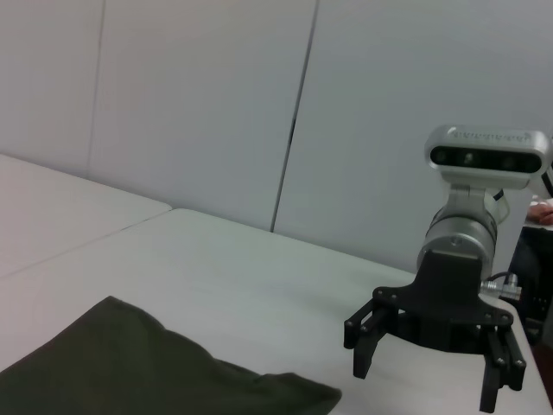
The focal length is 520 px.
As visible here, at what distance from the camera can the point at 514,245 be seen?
85.2cm

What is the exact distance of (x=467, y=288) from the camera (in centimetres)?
38.6

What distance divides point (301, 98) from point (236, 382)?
535mm

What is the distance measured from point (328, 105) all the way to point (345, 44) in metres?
0.098

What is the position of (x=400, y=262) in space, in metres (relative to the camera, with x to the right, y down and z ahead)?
(0.221, 0.088, 0.897)

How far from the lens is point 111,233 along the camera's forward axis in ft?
2.562

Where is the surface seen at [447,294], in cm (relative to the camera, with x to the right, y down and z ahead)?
(13.1, 6.2, 39.3)

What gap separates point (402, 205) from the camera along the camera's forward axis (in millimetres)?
876

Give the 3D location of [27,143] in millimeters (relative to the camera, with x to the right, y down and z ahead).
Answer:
(-483, -135, 1056)

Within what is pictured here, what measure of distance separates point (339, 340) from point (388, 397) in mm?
101

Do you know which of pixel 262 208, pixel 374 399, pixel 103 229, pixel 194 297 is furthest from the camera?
pixel 262 208

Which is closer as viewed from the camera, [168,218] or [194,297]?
[194,297]

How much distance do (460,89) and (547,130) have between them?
14.2 centimetres

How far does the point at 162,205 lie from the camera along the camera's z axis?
3.173 feet

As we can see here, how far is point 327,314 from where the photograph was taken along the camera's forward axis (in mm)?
659

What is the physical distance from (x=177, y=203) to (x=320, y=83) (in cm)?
34.7

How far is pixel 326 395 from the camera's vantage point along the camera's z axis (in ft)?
1.586

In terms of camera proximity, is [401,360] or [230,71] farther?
[230,71]

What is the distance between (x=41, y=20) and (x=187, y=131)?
34.5 cm

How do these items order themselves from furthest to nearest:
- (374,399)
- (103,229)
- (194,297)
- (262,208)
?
1. (262,208)
2. (103,229)
3. (194,297)
4. (374,399)

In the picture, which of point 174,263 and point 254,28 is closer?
point 174,263

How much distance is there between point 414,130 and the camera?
84.3cm

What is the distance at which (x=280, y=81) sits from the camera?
0.884m
